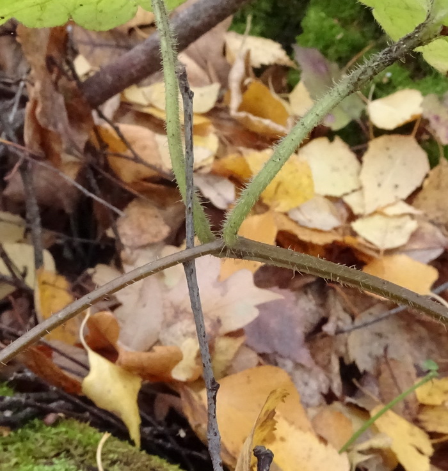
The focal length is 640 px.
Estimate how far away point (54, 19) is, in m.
0.232
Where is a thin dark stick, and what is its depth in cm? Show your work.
Position in the image: (32, 211)
Edge pixels: (13, 152), (40, 267)
Span in the image = sqrt((40 - 13)^2 + (267 - 152)^2) = 118 px
True span ≈ 5.2 cm
Depth = focal length * true span / span in the image = 640 * 5.2 / 118 = 28.2 cm
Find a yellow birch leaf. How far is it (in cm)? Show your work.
Position in the image: (112, 389)
Edge pixels: (80, 326), (139, 445)
Span in the image = sqrt((139 - 80)^2 + (445 - 326)^2) = 133 px
True span ≈ 4.9 cm
Depth = focal length * true span / span in the image = 640 * 4.9 / 133 = 23.6 cm
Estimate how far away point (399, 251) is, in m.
0.314
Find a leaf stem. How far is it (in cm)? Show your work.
Position in the image: (316, 119)
Edge pixels: (222, 234), (422, 23)
Span in the image = sqrt((422 - 222)^2 + (234 - 23)^2) = 291 px
True span ≈ 8.9 cm
Depth = focal length * true span / span in the image = 640 * 8.9 / 291 = 19.6 cm
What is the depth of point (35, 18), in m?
0.228
